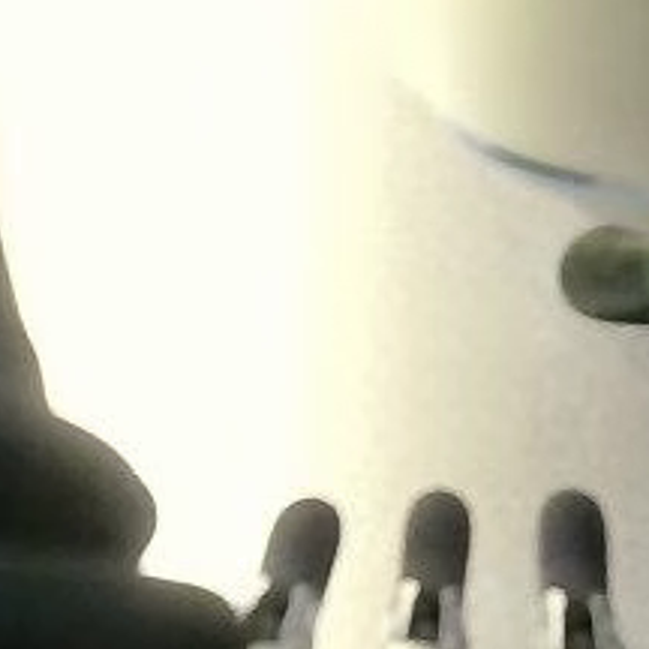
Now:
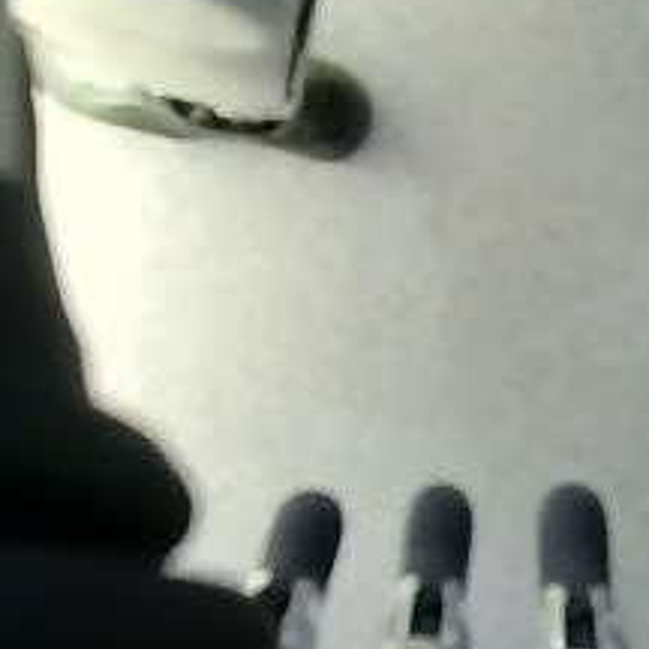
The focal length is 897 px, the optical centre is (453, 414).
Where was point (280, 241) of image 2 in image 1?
[471, 390]
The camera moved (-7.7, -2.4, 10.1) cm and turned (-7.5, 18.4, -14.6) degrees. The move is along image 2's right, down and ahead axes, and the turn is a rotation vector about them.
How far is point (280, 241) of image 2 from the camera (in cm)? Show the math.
Match in image 1: (471, 390)
Lens distortion: small
Corrected for the turn = (471, 390) rotated by (7.5, -18.4, 14.6) degrees = (197, 235)
Shift in x = 197 - 280 = -83 px
Pixels from centre = 197 - 453 = -256 px
Depth = (focal length * move right - pixels from centre * move ahead) / shift = (897 * (-7.7) - (-256) * 10.1) / (-83) = (-6906.9 - (-2585.6)) / (-83) = -4321.3 / (-83) = 52.1 cm
